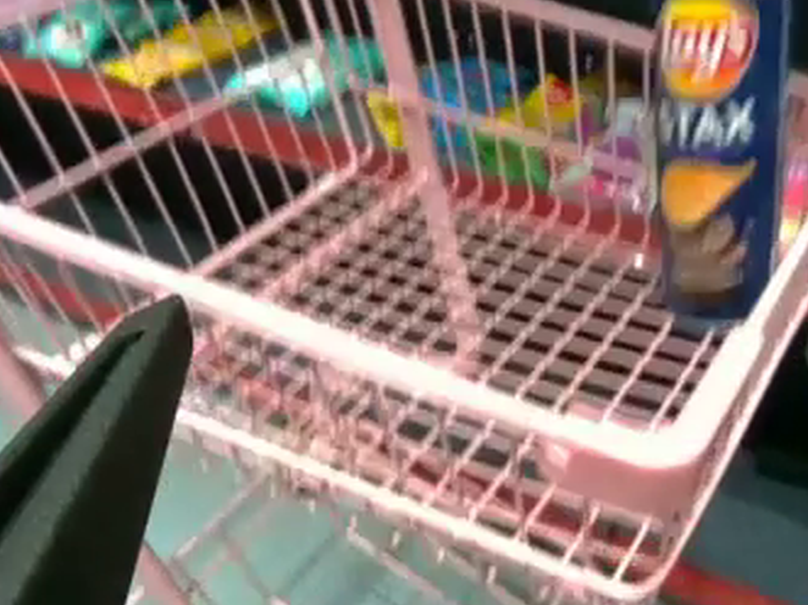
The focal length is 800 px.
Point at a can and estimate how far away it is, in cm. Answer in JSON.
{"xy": [716, 120], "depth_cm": 38.9}
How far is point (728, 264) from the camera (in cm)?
43.4
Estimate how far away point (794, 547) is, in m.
0.936
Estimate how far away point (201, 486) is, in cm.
113.2
